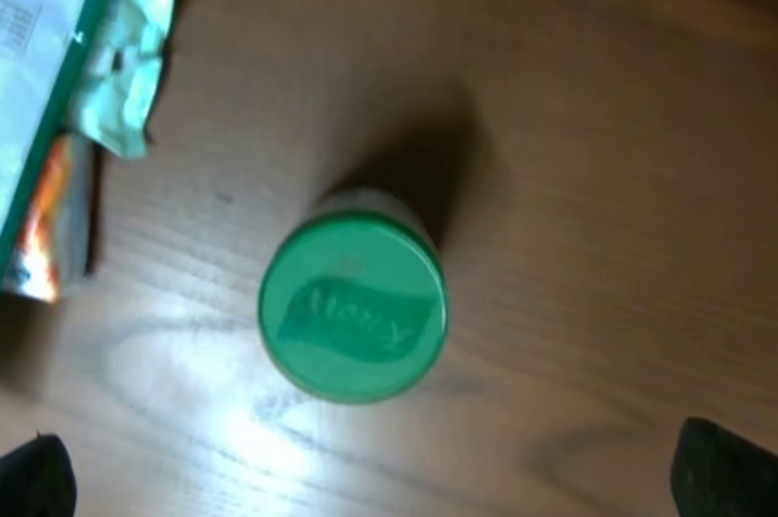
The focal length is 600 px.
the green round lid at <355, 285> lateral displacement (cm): 0.2 left
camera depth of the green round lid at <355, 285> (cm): 19.3
